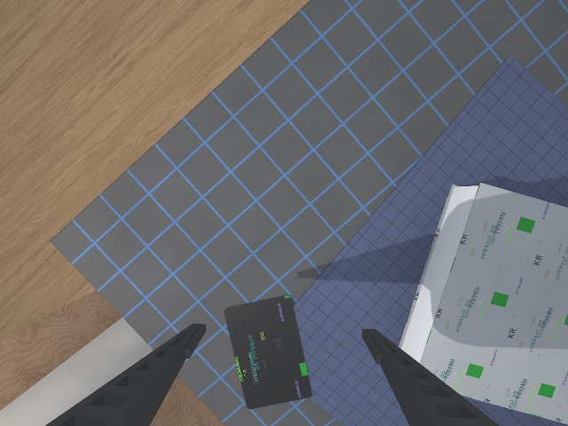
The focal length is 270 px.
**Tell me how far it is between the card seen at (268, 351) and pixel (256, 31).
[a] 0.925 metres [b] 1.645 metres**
a

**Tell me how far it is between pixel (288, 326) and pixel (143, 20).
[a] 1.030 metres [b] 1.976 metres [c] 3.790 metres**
a

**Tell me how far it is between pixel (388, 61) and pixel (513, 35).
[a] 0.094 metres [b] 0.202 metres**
a

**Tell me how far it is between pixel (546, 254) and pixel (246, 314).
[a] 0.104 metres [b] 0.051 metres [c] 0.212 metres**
c

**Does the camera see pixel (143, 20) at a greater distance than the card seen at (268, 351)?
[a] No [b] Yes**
b

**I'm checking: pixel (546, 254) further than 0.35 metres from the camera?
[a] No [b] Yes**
a

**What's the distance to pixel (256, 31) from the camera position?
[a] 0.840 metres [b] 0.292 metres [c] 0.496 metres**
a

